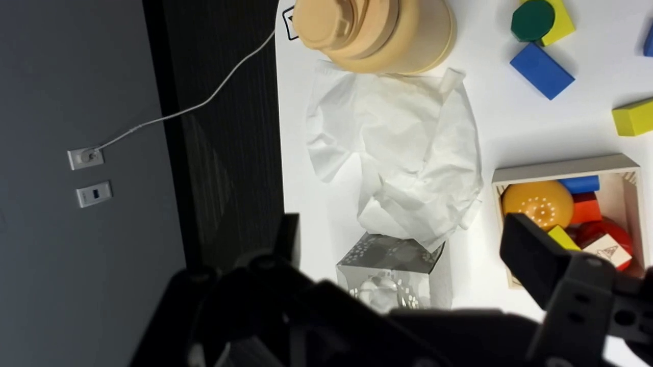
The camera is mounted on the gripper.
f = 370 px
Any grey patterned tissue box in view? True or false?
True.
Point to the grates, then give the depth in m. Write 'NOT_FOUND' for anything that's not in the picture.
NOT_FOUND
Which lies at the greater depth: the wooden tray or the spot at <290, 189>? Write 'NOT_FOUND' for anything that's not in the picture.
spot at <290, 189>
